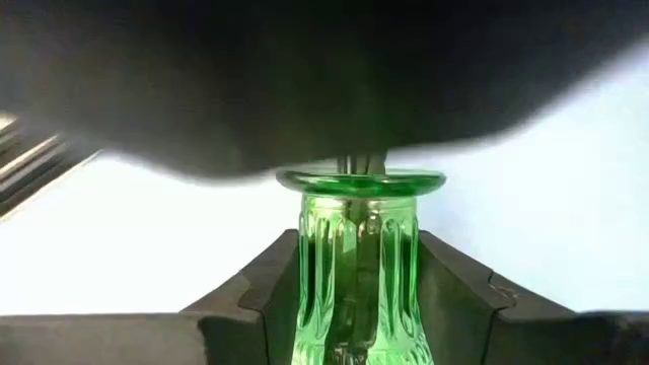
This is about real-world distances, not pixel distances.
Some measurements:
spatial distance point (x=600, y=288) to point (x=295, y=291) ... 17.0 centimeters
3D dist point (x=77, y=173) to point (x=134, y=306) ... 11.2 centimeters
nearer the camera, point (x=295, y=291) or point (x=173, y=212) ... point (x=295, y=291)
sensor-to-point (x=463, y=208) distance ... 18.6 centimeters
